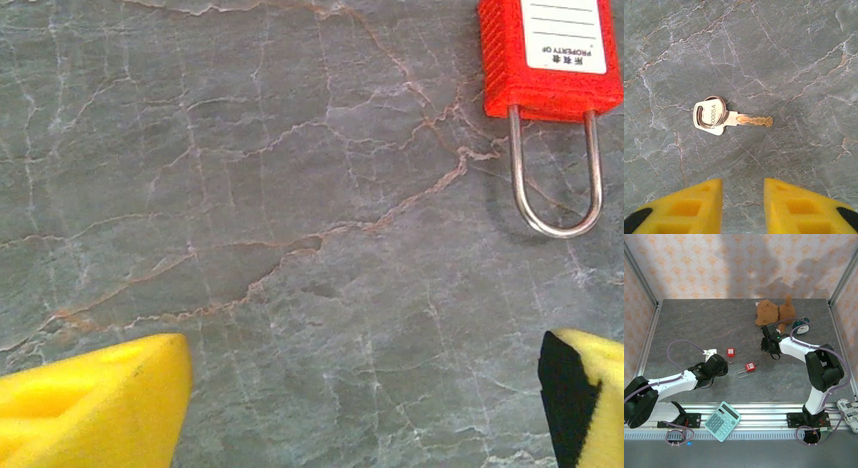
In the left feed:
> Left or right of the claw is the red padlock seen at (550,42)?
Right.
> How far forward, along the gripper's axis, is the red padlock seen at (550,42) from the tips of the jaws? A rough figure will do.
About 8 centimetres.
